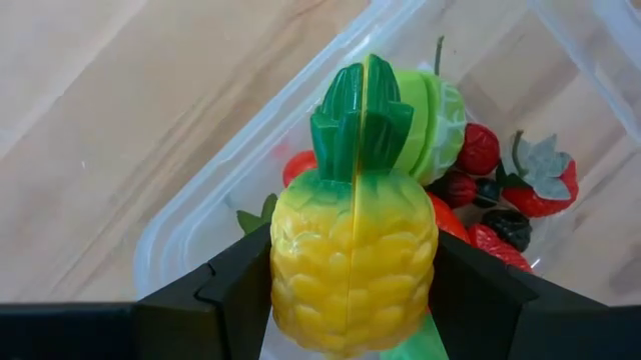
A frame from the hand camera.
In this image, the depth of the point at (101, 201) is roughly 15.4 cm.
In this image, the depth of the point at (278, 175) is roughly 16.0 cm.
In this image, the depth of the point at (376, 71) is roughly 7.9 cm.
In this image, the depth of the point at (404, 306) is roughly 7.7 cm.
